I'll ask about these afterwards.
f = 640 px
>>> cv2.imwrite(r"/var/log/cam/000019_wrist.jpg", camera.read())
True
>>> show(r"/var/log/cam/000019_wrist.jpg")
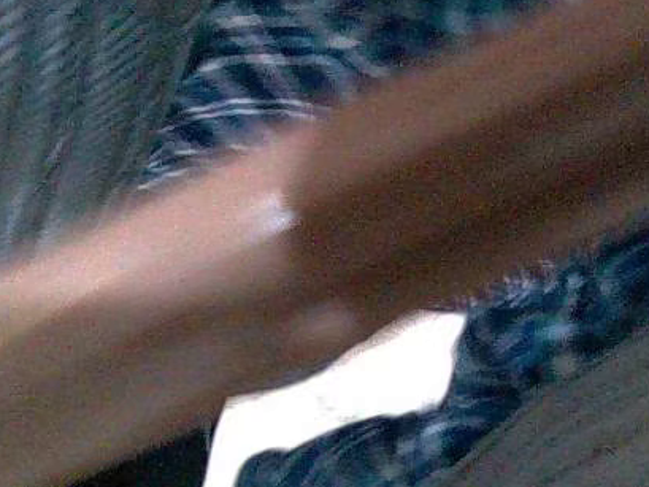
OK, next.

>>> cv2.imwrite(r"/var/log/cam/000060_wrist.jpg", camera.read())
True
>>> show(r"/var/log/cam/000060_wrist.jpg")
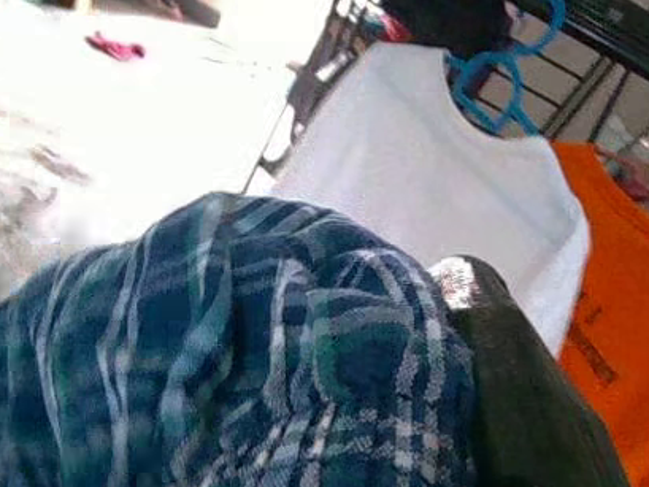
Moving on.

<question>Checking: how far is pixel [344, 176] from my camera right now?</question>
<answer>0.793 metres</answer>
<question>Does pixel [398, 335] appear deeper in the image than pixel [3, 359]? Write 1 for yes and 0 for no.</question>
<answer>0</answer>
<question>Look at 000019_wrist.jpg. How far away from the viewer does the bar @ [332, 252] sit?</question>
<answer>0.074 metres</answer>
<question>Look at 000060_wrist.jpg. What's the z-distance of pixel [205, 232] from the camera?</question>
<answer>0.104 metres</answer>
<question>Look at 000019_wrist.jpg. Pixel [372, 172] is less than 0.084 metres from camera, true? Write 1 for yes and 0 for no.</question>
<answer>1</answer>
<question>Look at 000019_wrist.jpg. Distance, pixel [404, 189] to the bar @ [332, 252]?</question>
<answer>0.011 metres</answer>
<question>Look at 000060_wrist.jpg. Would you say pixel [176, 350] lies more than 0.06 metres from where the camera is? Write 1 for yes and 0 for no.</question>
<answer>1</answer>
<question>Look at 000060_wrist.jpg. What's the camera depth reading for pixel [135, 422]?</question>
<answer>0.094 metres</answer>
